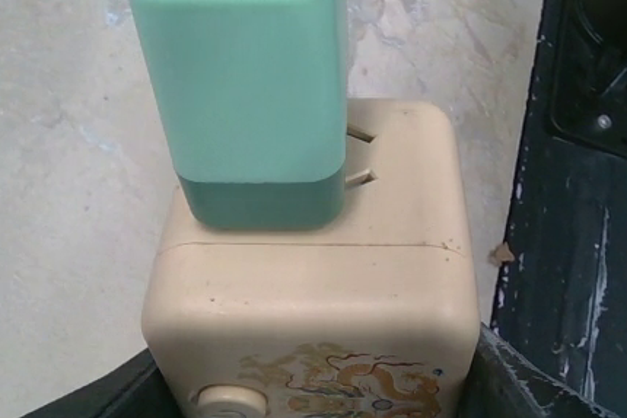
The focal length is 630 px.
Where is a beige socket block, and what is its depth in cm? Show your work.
Pixel: (312, 325)
Endpoints: (153, 275), (473, 275)
Span in the image = 473 − 153 = 320 px
Actual span ≈ 5.2 cm
Distance = focal length × actual span ÷ span in the image = 630 × 5.2 ÷ 320 = 10.2 cm
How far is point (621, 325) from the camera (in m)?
0.380
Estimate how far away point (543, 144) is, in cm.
40.0
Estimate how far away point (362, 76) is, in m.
0.375
